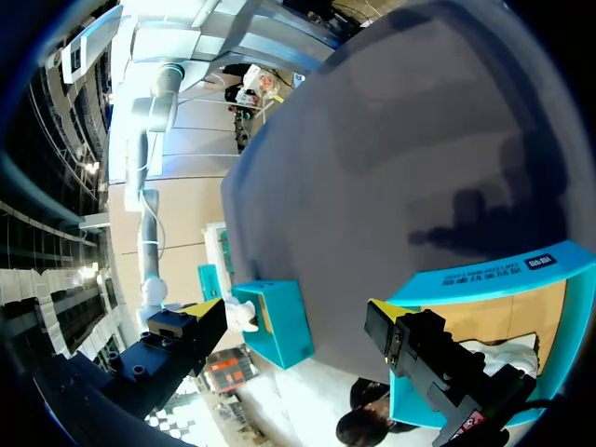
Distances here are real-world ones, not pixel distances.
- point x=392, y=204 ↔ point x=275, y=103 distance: 218.8cm
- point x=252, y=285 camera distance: 78.1cm
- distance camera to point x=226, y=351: 364.9cm
